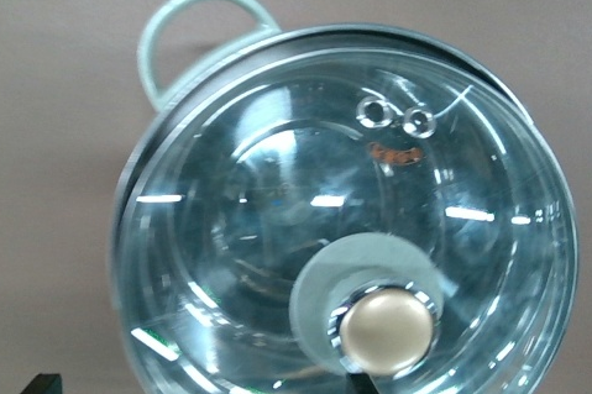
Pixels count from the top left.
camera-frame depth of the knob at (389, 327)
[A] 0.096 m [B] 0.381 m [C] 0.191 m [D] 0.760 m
[C]
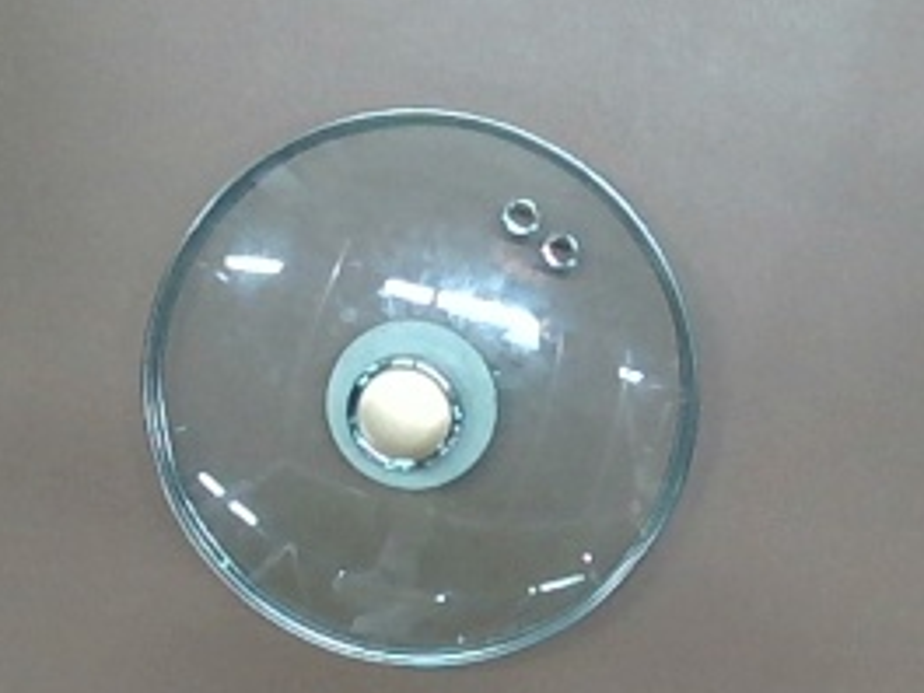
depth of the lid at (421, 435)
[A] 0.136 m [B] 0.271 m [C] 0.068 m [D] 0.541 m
[D]
